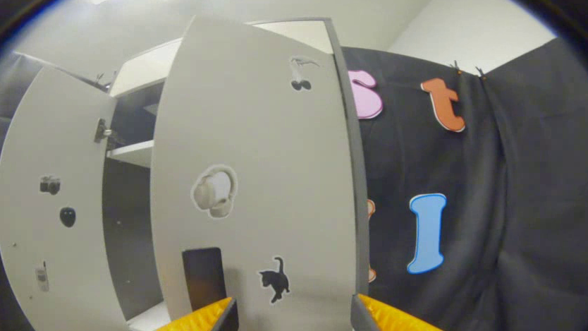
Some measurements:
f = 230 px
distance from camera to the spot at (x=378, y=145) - 69 cm
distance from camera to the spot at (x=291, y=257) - 24 cm
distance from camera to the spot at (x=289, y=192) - 25 cm
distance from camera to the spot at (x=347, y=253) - 29 cm
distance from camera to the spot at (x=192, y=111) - 20 cm
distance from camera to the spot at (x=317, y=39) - 40 cm
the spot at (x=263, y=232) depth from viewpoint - 22 cm
